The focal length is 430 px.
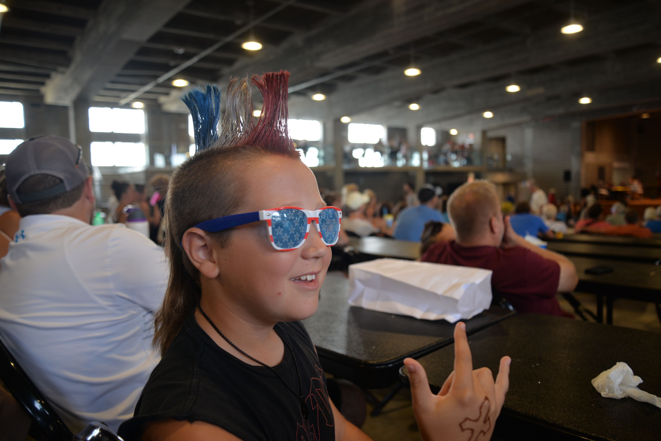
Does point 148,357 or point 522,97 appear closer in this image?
point 148,357

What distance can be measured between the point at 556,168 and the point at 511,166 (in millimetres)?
2203

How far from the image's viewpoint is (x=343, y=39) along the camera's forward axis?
298 inches

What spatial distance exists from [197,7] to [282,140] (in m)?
7.31

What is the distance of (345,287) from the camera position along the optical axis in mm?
2301

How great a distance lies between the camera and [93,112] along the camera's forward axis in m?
14.2

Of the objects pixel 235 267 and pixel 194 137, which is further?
pixel 194 137

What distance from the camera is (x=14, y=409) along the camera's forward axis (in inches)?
42.4

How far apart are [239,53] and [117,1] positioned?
3615mm

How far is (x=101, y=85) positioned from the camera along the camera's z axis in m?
10.0

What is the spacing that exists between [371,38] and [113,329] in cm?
678

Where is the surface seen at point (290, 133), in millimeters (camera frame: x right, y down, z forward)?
(-88, -192, 946)

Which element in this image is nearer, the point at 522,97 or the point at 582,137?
the point at 522,97

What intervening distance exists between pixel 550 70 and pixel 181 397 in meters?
13.1

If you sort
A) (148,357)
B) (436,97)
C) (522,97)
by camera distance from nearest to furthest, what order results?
(148,357), (522,97), (436,97)

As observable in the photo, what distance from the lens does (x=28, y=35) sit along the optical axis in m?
8.28

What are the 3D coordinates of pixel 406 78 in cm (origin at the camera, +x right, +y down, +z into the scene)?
(197, -366, 1108)

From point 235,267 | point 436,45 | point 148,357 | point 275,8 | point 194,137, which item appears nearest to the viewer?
point 235,267

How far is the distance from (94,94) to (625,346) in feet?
41.2

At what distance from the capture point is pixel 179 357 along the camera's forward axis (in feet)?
2.48

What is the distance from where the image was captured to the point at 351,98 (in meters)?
13.0

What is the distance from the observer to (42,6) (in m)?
6.84

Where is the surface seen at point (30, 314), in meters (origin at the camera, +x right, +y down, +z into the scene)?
(-0.85, 0.27, 1.21)
